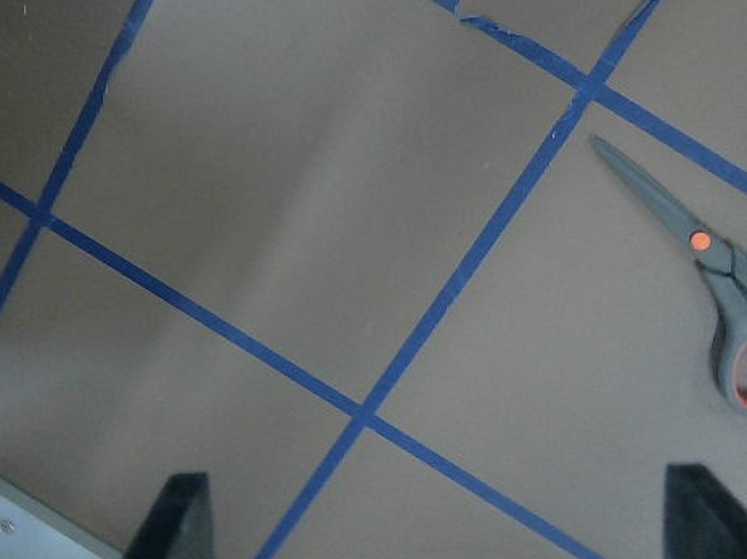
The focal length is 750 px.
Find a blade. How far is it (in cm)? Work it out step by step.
Pixel: (675, 217)
Edge pixels: (593, 135), (729, 270)
Apparent span = sqrt((729 - 593)**2 + (270 - 135)**2) = 192 px
Physical span ~ 10.5 cm
Depth = focal length * physical span / apparent span = 750 * 10.5 / 192 = 41.0 cm
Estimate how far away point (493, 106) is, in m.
0.411
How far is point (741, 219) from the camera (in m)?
0.406
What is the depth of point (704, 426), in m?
0.436
